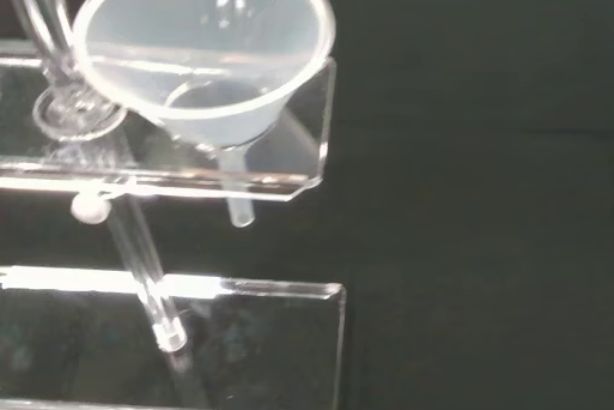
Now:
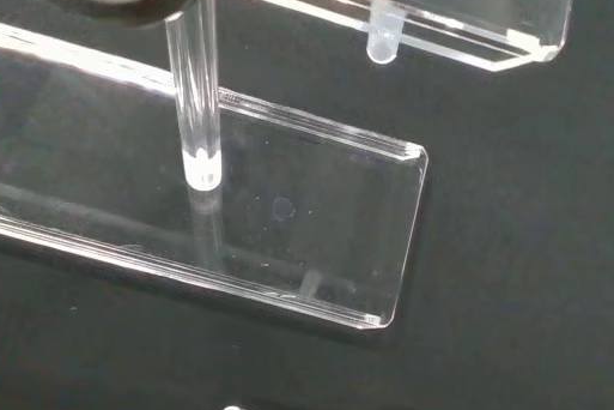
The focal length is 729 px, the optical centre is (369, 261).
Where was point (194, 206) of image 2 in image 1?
[169, 364]
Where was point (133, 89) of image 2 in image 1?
[112, 294]
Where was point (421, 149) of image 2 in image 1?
[340, 286]
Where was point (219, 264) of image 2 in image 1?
[192, 403]
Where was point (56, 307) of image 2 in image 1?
out of view
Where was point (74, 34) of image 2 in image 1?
[67, 263]
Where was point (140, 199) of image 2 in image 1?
[126, 368]
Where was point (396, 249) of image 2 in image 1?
[331, 363]
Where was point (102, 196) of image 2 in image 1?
[97, 372]
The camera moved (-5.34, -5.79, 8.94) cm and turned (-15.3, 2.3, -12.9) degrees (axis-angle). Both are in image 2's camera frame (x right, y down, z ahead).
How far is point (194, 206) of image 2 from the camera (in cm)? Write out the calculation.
Same point in image 1: (169, 364)
Lens distortion: small
With the camera's turn undone = (169, 364) rotated by (15.3, -2.3, 12.9) degrees = (140, 118)
Parallax in y = 118 − 206 = -88 px
Pixels from centre = 118 − 261 = -143 px
Depth = (focal length × move down − pixels from centre × move ahead) / parallax = (729 × (-5.79) − (-143) × 8.94) / (-88) = (-4220.91 − (-1278.42)) / (-88) = -2942.49 / (-88) = 33.4 cm
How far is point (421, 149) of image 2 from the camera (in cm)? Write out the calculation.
Same point in image 1: (340, 286)
Lens distortion: small
With the camera's turn undone = (340, 286) rotated by (15.3, -2.3, 12.9) degrees = (327, 79)
Parallax in x = 327 − 421 = -94 px
Pixels from centre = 327 − 369 = -42 px
Depth = (focal length × move right − pixels from centre × move ahead) / parallax = (729 × (-5.34) − (-42) × 8.94) / (-94) = (-3892.86 − (-375.48)) / (-94) = -3517.38 / (-94) = 37.4 cm
